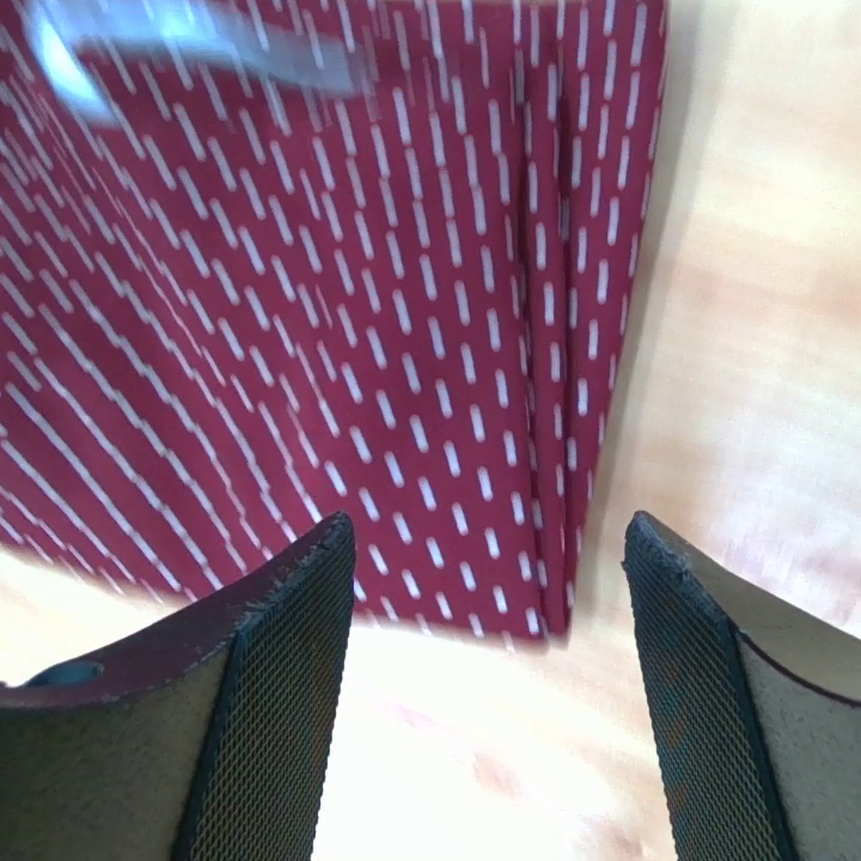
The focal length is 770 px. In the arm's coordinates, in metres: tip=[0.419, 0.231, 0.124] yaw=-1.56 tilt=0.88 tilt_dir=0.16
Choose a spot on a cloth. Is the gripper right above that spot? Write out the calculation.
Cloth: pixel (297, 279)
Where the gripper would land: (558, 473)
Offset right in the picture ≈ -0.093 m
Offset up in the picture ≈ 0.068 m
Picture right, in the arm's axes = (cos(yaw), sin(yaw)) = (cos(-1.56), sin(-1.56)) = (0.011, -1.000)
Picture up, in the arm's axes = (-sin(yaw), cos(yaw)) = (1.000, 0.011)
Move = offset right * picture right + offset up * picture up = -0.093 * (0.011, -1.000) + 0.068 * (1.000, 0.011) = (0.067, 0.094) m
Goal = tip + move = (0.419, 0.231) + (0.067, 0.094) = (0.486, 0.325) m
Distance to move = sqrt(0.067^2 + 0.094^2) = 0.115 m
Lined up (within 0.02 m)? 0.115 >= 0.02, so no
